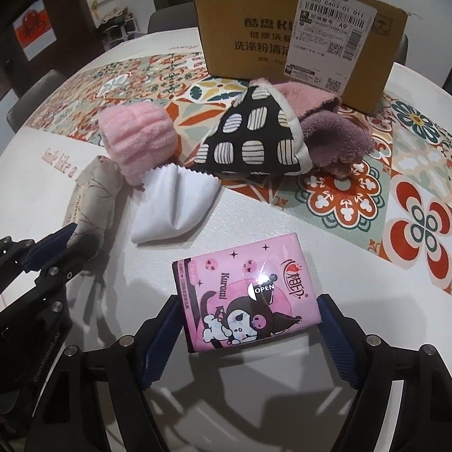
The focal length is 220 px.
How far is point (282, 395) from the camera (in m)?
0.110
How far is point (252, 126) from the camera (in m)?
0.127
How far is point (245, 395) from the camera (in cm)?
11.1
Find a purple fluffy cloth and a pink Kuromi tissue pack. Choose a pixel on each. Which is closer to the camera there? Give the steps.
Purple fluffy cloth: pixel (337, 138), depth ≈ 12.7 cm
Pink Kuromi tissue pack: pixel (246, 296), depth ≈ 10.3 cm
Compare the depths: 10.3 < 12.7
Closer: pink Kuromi tissue pack
